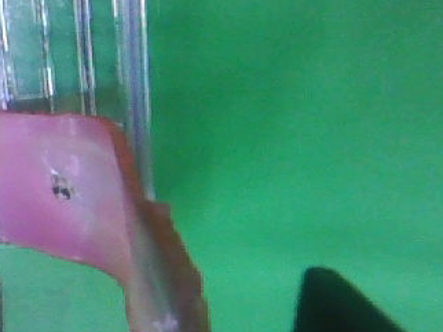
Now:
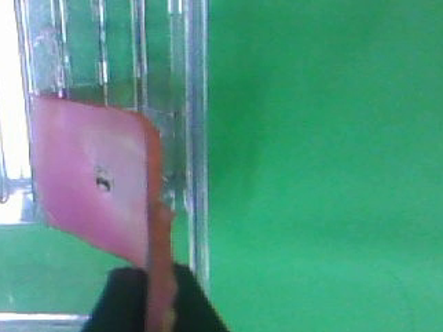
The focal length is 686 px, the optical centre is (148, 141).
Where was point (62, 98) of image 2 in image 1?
[7, 110]
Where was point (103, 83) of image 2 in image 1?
[49, 95]
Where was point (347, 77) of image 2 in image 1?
[299, 84]
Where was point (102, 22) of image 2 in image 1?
[46, 31]
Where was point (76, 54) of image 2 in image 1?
[19, 65]
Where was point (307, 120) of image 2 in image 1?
[260, 128]
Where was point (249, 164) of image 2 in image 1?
[203, 175]
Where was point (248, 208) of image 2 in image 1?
[203, 220]
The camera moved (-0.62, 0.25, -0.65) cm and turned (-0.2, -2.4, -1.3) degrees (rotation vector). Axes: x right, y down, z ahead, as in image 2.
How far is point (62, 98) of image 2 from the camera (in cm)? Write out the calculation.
Same point in image 1: (7, 110)
Lens distortion: small
With the camera's turn undone = (7, 110) rotated by (0.2, 2.4, 1.3) degrees = (37, 105)
Shift in x = 37 - 62 = -25 px
Pixels from centre = 37 - 148 = -111 px
Depth = (focal length * move right - pixels from centre * move ahead) / shift = (686 * (-0.62) - (-111) * (-0.65)) / (-25) = (-425.32 - 72.15) / (-25) = -497.47 / (-25) = 19.9 cm
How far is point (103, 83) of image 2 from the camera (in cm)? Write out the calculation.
Same point in image 1: (49, 95)
Lens distortion: small
With the camera's turn undone = (49, 95) rotated by (0.2, 2.4, 1.3) degrees = (79, 91)
Shift in x = 79 - 103 = -24 px
Pixels from centre = 79 - 148 = -69 px
Depth = (focal length * move right - pixels from centre * move ahead) / shift = (686 * (-0.62) - (-69) * (-0.65)) / (-24) = (-425.32 - 44.85) / (-24) = -470.17 / (-24) = 19.6 cm
